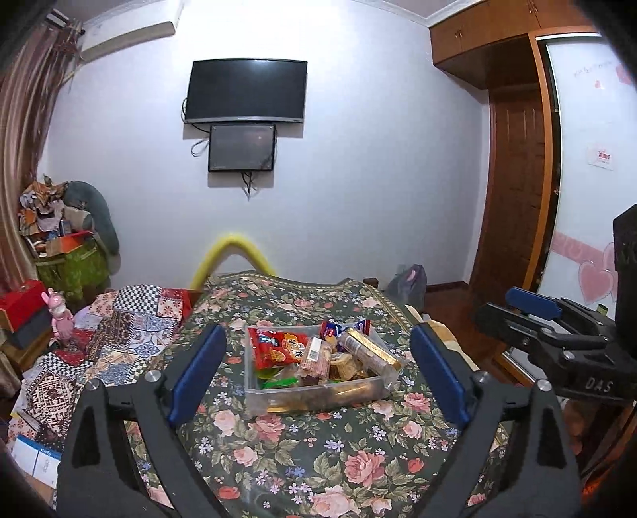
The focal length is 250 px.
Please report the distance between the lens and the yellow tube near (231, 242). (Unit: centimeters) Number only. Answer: 150.7
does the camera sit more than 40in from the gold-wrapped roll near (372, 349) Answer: No
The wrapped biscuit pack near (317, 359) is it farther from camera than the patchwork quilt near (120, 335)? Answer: No
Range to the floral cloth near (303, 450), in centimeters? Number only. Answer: 27.0
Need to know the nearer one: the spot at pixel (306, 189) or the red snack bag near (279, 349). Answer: red snack bag near (279, 349)
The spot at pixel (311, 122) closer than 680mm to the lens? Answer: No
